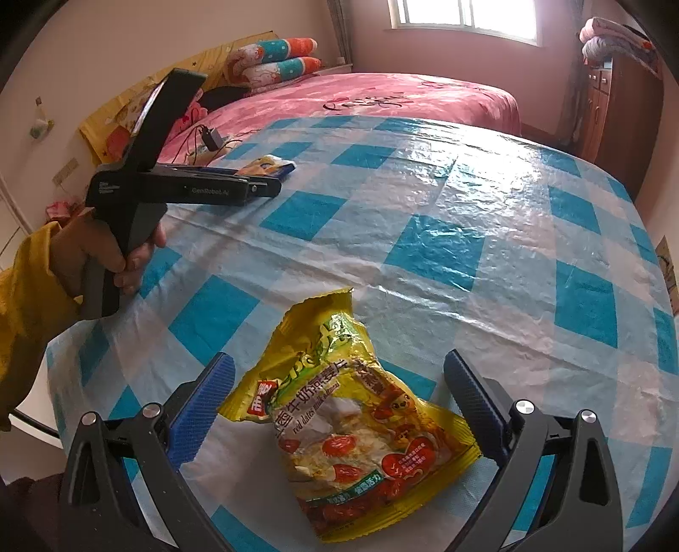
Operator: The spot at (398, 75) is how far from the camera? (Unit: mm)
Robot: around 1196 millimeters
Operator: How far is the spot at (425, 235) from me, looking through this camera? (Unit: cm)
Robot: around 17 centimeters
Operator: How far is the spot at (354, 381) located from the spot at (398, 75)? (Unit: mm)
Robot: around 1725 millimeters
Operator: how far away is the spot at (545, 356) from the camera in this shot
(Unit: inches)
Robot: around 4 inches
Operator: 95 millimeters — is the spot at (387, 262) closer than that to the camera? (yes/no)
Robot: no
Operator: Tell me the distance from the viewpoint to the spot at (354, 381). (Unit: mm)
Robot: around 94 millimeters
